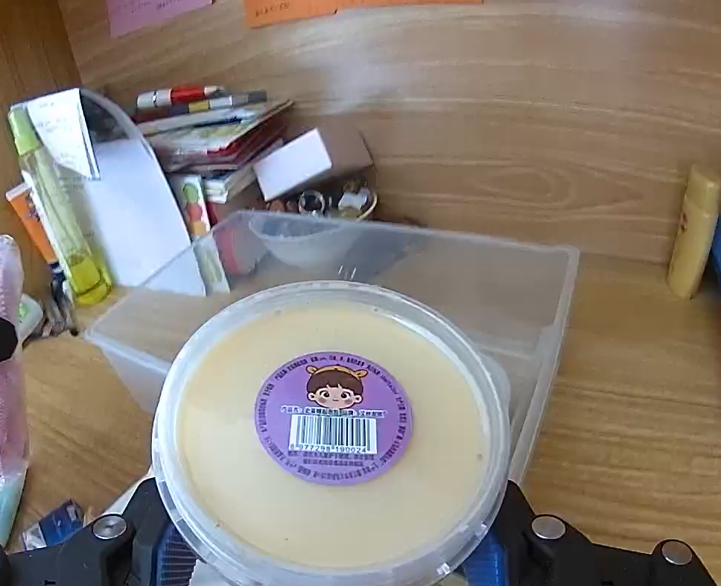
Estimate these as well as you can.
Prompt: Give me the depth of the surface at (88, 277). Tell me briefly.
Response: Looks like 412mm.

Prompt: State how much farther from the camera the surface at (416, 104) is than the surface at (683, 395). Tell me briefly.
Response: Estimated 123mm.

Prompt: camera to the surface at (147, 578) distance pls
Answer in a sentence.
Response: The camera is 58mm from the surface at (147, 578).

Prompt: Give me the range from the camera to the surface at (248, 482). Answer in a sentence.
Response: I'd say 71mm.

Prompt: Estimate how far from the lens the surface at (439, 446) is. Answer in a sentence.
Response: That's 76mm.

